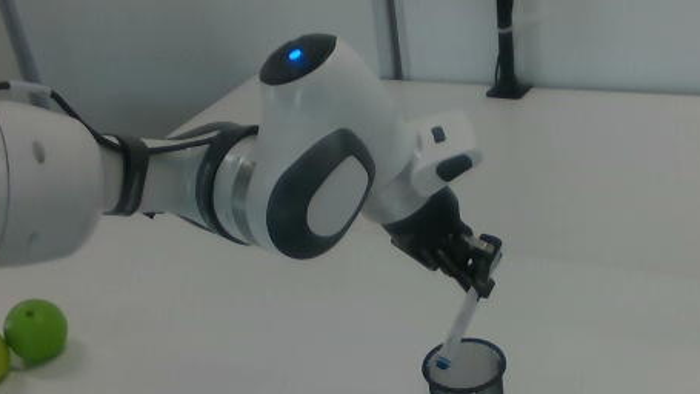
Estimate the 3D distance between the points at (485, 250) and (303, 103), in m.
0.254
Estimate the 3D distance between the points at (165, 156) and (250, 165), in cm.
7.9
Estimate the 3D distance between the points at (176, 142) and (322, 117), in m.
0.139
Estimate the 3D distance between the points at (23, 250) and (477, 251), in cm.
45.4
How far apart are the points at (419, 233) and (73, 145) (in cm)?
36.6
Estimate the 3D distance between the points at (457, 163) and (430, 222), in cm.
6.7
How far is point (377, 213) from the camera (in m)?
0.846
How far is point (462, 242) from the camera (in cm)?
89.8
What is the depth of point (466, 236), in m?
0.904
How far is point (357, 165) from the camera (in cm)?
75.8
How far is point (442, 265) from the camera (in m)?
0.961
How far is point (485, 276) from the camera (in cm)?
93.4
